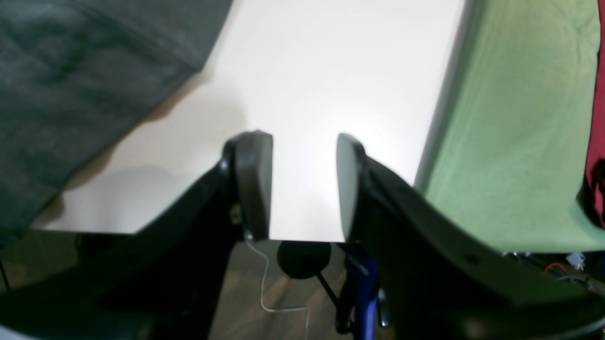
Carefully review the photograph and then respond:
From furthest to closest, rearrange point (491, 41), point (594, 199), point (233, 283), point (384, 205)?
point (233, 283) > point (594, 199) > point (491, 41) > point (384, 205)

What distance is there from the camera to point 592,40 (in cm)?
22.7

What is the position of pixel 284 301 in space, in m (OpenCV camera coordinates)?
(-0.074, 0.535, 1.050)

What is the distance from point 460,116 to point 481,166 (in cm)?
5.0

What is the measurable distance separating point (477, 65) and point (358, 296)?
9.41 inches

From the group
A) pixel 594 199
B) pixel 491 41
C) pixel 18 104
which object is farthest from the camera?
pixel 594 199

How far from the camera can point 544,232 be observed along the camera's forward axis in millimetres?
269

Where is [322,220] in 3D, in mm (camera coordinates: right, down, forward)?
(14, 36, 185)

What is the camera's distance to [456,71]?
195 mm

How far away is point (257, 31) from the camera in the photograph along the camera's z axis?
14.5 cm

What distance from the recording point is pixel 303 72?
159 millimetres

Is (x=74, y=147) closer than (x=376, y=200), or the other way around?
(x=376, y=200)

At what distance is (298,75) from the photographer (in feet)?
0.52

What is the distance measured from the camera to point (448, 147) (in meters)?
0.20

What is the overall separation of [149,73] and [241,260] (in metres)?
0.92

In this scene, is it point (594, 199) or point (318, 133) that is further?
point (594, 199)

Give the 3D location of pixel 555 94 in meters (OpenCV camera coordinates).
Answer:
(0.226, -0.068, 0.229)

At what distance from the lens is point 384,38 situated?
171mm

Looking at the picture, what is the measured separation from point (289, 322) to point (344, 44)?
3.826 feet

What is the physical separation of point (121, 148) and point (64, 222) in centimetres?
4.9

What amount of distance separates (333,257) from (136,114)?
3.337 ft

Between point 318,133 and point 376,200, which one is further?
point 318,133

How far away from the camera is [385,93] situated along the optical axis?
7.10 inches
